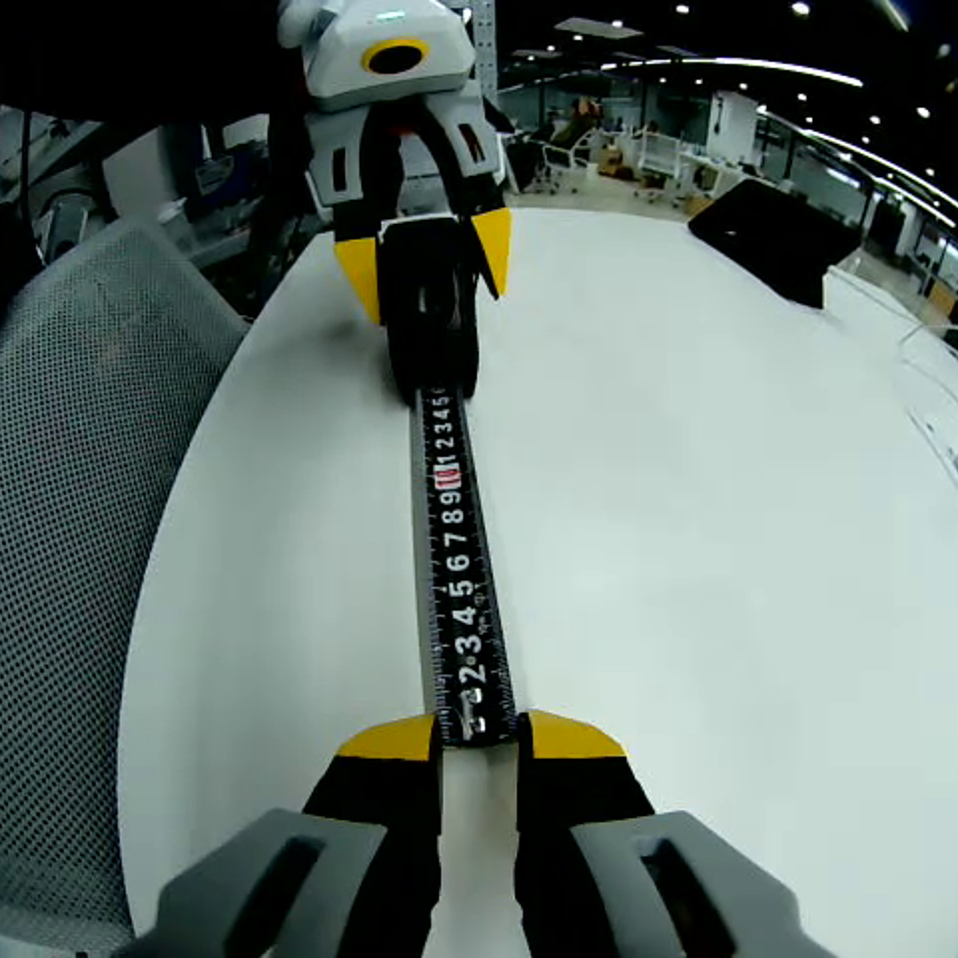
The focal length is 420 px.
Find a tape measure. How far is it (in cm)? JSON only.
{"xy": [474, 703], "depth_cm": 11.6}
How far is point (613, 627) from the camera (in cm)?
14.4
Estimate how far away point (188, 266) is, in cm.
25.1
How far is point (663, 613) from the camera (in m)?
0.145
